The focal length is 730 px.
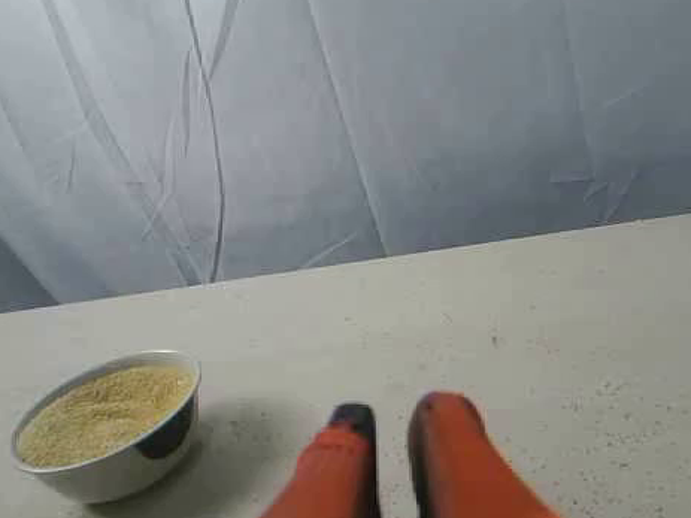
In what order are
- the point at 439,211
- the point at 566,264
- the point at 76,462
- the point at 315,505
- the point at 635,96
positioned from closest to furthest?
1. the point at 315,505
2. the point at 76,462
3. the point at 566,264
4. the point at 635,96
5. the point at 439,211

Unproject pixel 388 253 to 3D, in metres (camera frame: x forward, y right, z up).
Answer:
(0.855, 0.051, 0.007)

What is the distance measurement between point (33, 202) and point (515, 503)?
945mm

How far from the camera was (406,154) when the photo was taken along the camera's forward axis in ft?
2.60

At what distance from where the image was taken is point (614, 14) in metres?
0.67

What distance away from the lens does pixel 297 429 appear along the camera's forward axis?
498 mm

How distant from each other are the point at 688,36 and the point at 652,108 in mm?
72

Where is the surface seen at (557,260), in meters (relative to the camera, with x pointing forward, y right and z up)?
(0.616, 0.180, -0.001)

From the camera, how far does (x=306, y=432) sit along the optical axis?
0.49m

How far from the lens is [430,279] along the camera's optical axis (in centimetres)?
64.6

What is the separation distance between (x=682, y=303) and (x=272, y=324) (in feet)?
1.10

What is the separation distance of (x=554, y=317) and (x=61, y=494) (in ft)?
1.15

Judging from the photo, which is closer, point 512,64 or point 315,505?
point 315,505

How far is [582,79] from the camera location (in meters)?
0.71

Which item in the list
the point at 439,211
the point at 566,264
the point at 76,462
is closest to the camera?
the point at 76,462

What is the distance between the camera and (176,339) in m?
0.67

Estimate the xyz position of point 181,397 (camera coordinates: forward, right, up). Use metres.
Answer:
(0.496, -0.108, -0.092)

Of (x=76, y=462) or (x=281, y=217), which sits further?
(x=281, y=217)

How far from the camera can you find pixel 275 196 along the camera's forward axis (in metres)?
0.86

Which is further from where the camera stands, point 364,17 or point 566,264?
point 364,17

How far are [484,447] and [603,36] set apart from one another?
0.67 metres

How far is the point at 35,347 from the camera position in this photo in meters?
0.74

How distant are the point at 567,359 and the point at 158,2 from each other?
559 mm
